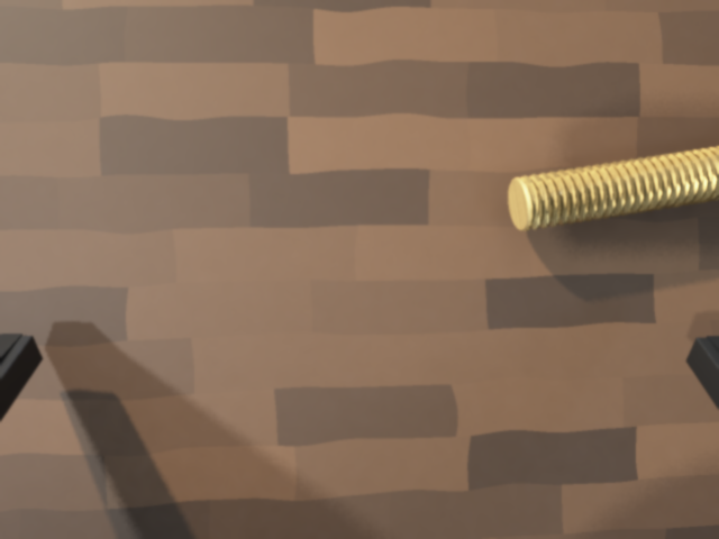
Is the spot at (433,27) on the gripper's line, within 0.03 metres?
Nope.
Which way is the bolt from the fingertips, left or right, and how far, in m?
0.043 right
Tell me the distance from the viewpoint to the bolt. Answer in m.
0.096
